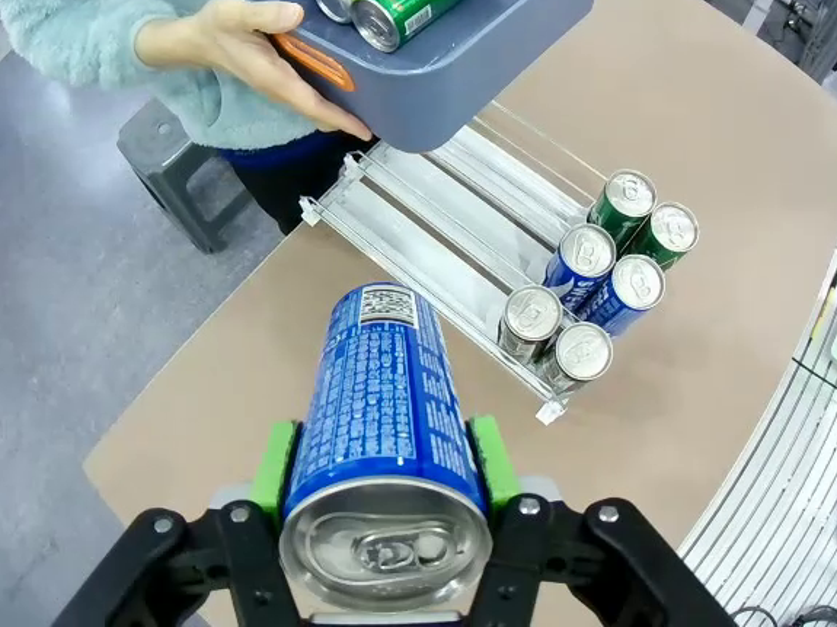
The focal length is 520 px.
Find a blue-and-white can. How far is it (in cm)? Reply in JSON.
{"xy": [580, 264], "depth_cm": 44.6}
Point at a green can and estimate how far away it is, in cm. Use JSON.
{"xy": [625, 204], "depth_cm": 45.8}
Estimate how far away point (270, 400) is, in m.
0.575
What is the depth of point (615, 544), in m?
0.088
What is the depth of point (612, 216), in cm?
47.1
